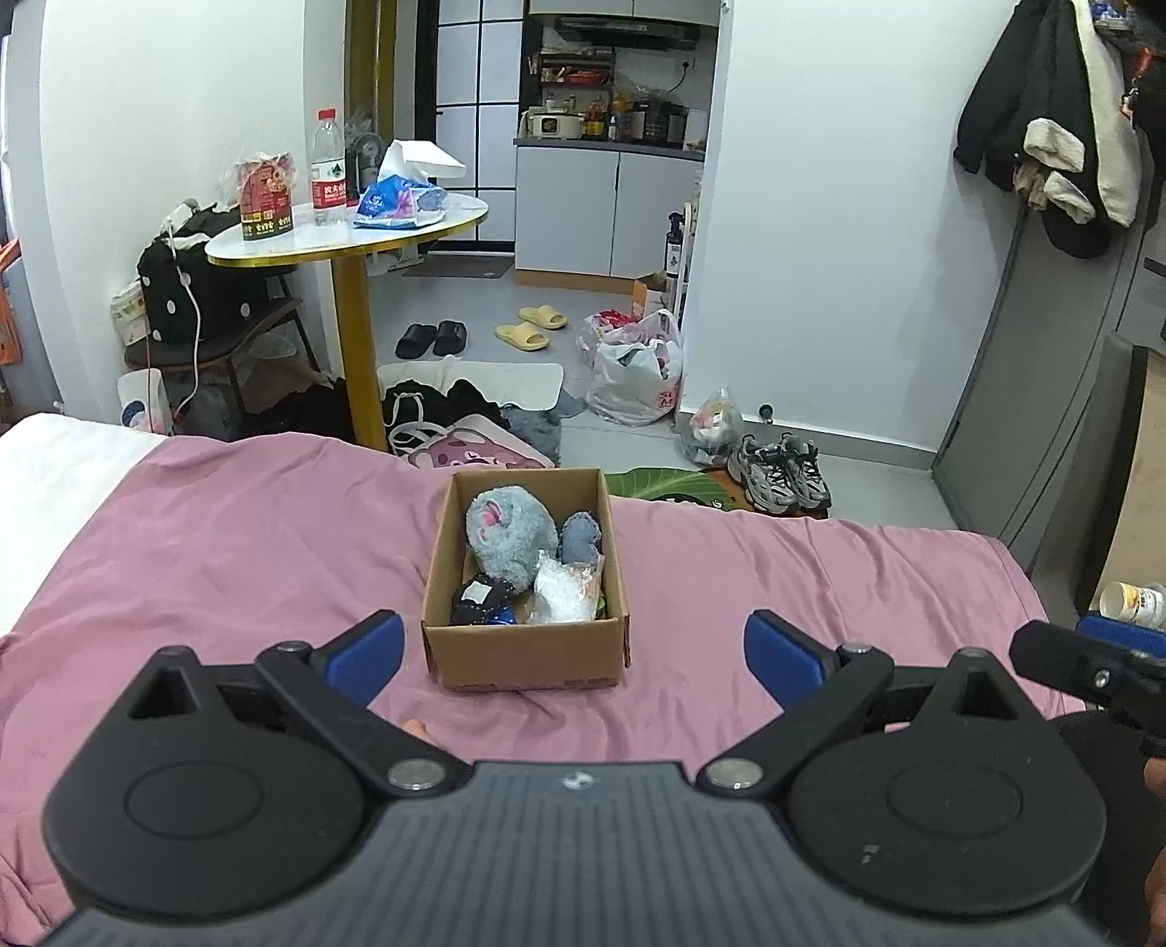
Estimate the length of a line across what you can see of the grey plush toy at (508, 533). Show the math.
Actual span ≈ 8.2 cm
Endpoints: (482, 568), (536, 498)
Apparent span = √((536 − 482)² + (568 − 498)²) = 88 px
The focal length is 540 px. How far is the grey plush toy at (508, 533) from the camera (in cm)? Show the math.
Distance from the camera = focal length × actual span / apparent span = 540 × 8.2 / 88 = 50.3 cm
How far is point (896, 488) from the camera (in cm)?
143.7
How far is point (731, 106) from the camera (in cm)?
101.7
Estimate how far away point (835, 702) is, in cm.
7.5
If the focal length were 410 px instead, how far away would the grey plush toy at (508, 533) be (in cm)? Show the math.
Distance from the camera = focal length × actual span / apparent span = 410 × 8.2 / 88 = 38.2 cm
